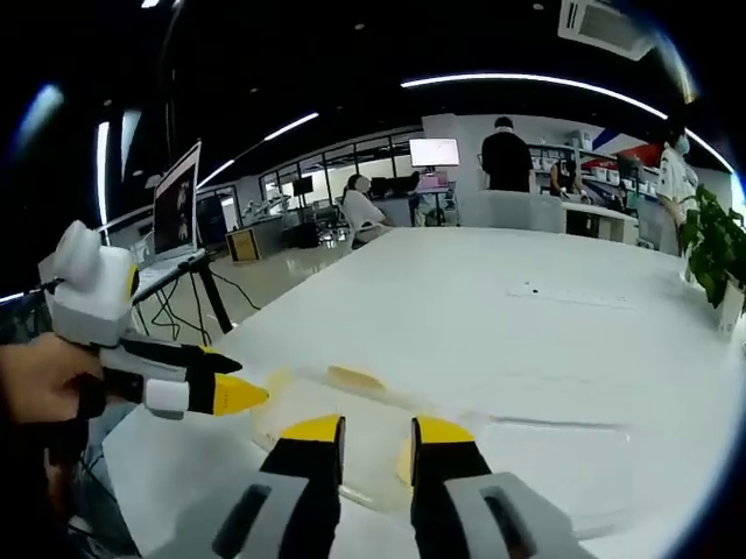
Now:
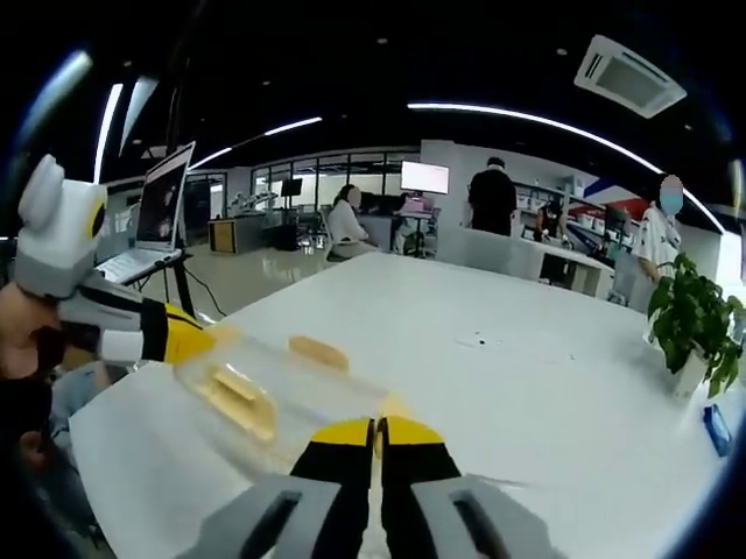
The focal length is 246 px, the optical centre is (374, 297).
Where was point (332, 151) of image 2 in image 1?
[336, 145]
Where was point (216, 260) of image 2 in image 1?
[240, 268]
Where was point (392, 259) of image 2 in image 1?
[417, 231]
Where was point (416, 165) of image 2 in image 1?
[423, 142]
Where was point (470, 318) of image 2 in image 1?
[513, 272]
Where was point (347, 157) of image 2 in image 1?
[353, 147]
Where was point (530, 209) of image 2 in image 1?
[543, 168]
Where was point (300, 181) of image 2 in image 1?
[309, 178]
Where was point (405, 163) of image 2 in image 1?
[412, 141]
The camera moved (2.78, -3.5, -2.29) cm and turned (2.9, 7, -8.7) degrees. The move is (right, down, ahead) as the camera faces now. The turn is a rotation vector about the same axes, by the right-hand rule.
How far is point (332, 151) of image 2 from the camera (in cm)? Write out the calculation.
Match in image 1: (336, 145)
Lens distortion: too large to triangulate
Depth by eye: about 438.6 cm
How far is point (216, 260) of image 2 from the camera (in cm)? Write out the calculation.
Match in image 1: (240, 268)
Lens distortion: too large to triangulate
Depth by eye: about 341.3 cm
